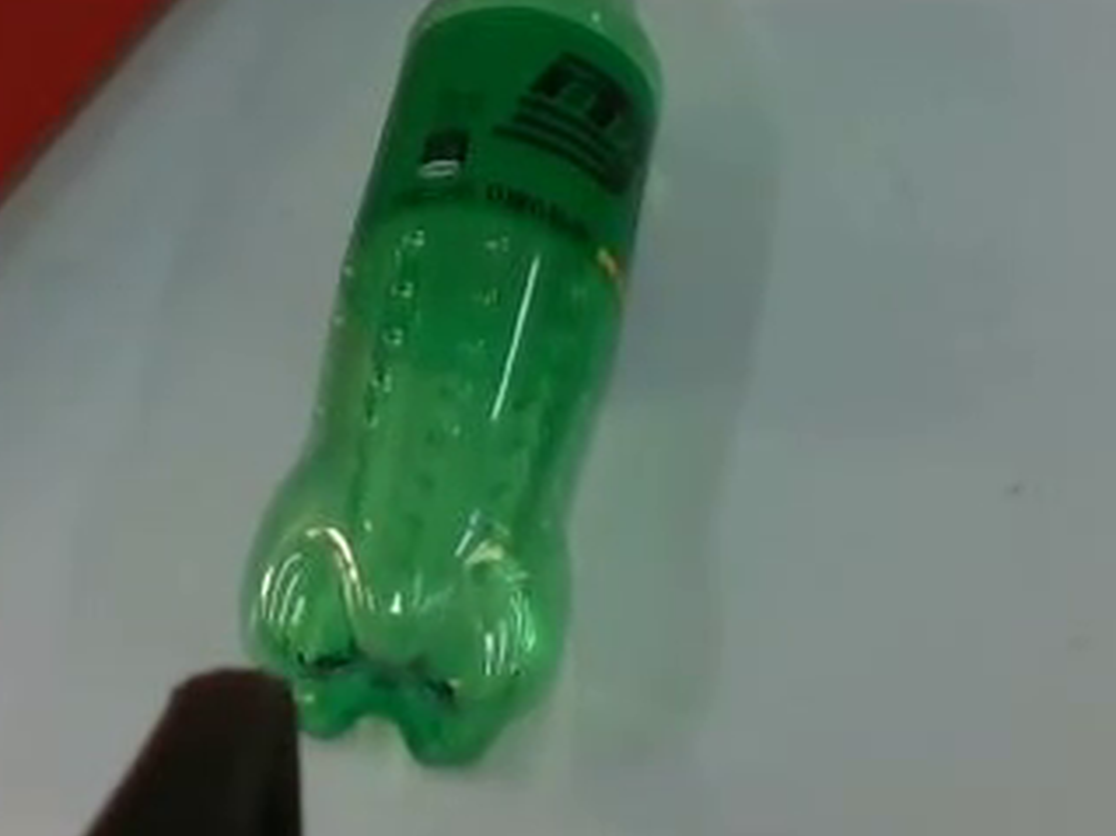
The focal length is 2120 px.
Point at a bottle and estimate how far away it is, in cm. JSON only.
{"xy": [407, 571], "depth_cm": 40.0}
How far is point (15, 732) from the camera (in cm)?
43.1
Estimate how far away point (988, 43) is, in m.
0.54
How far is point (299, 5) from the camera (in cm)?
56.3
